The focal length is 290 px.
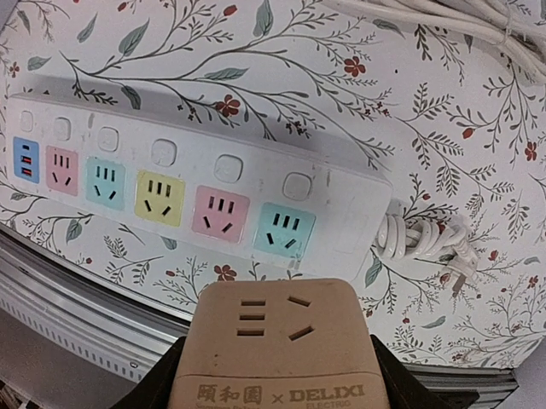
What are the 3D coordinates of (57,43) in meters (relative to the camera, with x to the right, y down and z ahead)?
(-0.176, -0.129, 0.165)

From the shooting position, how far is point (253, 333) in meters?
0.076

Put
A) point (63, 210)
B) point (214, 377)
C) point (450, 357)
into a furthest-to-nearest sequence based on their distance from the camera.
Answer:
point (450, 357) → point (63, 210) → point (214, 377)

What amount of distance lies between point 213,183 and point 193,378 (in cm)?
12.7

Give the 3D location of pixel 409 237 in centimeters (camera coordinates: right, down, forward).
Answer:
(10.0, 2.5, 19.8)

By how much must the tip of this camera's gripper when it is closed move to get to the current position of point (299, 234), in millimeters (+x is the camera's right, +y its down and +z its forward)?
(14, -33, 90)

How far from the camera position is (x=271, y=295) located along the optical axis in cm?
8.9

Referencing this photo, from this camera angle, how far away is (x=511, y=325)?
0.258 metres

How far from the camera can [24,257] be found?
0.801 feet

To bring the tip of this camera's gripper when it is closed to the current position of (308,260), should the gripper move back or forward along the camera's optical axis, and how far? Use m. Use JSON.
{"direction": "forward", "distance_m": 0.097}

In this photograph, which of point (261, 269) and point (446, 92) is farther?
point (261, 269)

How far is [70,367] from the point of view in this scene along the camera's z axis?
1.018 feet

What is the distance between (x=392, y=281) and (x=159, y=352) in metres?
0.253

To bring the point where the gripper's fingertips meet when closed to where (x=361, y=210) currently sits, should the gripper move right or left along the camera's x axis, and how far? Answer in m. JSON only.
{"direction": "right", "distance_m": 0.053}

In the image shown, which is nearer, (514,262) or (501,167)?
(501,167)

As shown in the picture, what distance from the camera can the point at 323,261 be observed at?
0.624ft

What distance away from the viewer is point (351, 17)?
0.160m

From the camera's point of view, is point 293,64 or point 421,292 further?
point 421,292

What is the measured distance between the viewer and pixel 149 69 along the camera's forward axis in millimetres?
176

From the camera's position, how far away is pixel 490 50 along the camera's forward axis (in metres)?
0.159

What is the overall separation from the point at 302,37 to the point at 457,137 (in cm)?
13.5

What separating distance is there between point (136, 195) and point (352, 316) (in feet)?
0.509

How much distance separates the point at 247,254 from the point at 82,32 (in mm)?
212

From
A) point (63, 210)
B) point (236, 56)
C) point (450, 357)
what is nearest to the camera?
point (236, 56)

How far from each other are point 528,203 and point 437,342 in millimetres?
176

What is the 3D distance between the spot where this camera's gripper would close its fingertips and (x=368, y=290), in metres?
0.165

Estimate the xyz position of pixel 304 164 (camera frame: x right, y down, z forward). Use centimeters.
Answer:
(1.8, -2.3, 16.7)
